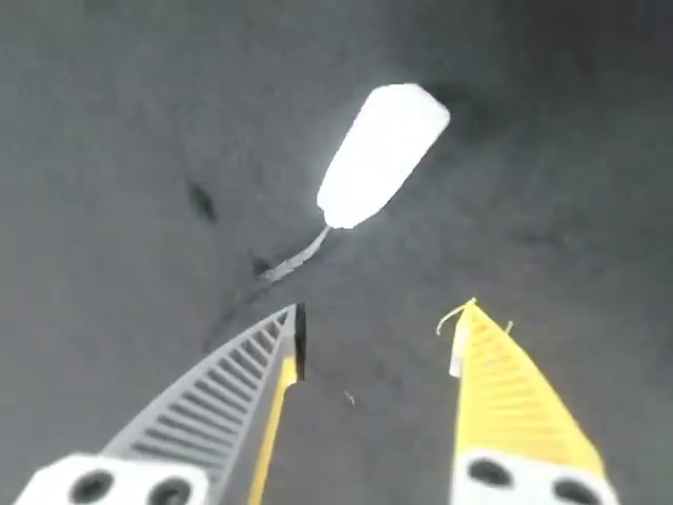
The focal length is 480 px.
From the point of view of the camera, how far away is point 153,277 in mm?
273

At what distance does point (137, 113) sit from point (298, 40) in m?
0.10

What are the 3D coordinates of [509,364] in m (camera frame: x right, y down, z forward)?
(0.039, 0.025, 0.101)

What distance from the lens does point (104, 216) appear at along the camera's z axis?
0.28 m

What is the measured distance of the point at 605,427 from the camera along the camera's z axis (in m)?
0.19

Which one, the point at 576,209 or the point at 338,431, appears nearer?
the point at 576,209

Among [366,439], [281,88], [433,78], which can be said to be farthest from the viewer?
[366,439]

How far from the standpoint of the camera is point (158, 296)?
0.28 meters

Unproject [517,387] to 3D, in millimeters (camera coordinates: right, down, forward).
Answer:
(38, 28, 94)

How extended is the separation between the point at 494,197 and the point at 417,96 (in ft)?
0.16

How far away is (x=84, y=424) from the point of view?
13.51 inches

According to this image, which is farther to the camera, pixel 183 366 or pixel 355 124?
pixel 183 366

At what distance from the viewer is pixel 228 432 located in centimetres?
8.6

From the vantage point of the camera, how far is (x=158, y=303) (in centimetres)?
27.8

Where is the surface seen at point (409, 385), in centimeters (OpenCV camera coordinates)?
(3.9, 6.4, 22.1)

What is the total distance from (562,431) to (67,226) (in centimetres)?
29.1

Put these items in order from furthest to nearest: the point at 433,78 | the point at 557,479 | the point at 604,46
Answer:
the point at 433,78
the point at 604,46
the point at 557,479

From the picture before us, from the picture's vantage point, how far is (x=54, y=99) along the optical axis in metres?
0.27

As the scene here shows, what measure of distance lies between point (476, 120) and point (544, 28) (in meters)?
0.04

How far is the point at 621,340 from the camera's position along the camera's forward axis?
0.18 metres

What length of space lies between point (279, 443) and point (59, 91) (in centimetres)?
22.9

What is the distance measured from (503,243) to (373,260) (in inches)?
2.14
